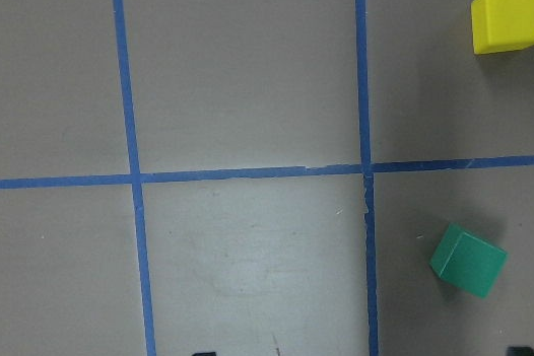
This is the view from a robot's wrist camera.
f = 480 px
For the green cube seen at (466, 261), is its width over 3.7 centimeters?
yes
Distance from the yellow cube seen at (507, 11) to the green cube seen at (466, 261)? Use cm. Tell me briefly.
Around 22.5 centimeters, point to point.
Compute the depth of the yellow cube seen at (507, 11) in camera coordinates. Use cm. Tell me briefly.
Around 41.1 centimeters.
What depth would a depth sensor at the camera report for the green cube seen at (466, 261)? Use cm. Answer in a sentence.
It's about 44.1 centimeters away.
